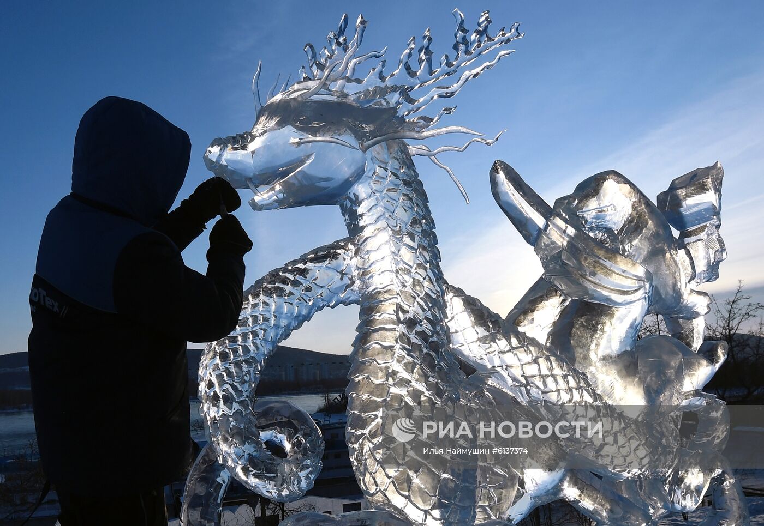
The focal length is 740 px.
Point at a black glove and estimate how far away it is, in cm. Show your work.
Location: (213, 198)
Edge pixels: (189, 205), (238, 192)
Size in pixels = √((238 − 189)² + (205 − 192)²) = 51 px
Physical size ≈ 16.1 cm
Distance = focal length × physical size ÷ size in pixels = 740 × 16.1 ÷ 51 = 233.6 cm
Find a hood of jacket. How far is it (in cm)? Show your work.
Location: (130, 159)
Edge pixels: (89, 109), (169, 207)
Size in pixels = √((169 − 89)² + (207 − 109)²) = 127 px
Physical size ≈ 36.7 cm
Distance = focal length × physical size ÷ size in pixels = 740 × 36.7 ÷ 127 = 213.8 cm
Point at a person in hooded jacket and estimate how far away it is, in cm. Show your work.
Location: (127, 314)
Edge pixels: (102, 521), (148, 109)
Size in pixels = √((148 − 102)² + (521 − 109)²) = 415 px
Physical size ≈ 115.0 cm
Distance = focal length × physical size ÷ size in pixels = 740 × 115.0 ÷ 415 = 205.1 cm
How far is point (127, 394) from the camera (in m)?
2.028
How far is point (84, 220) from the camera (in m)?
2.045
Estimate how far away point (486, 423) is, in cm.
289.4
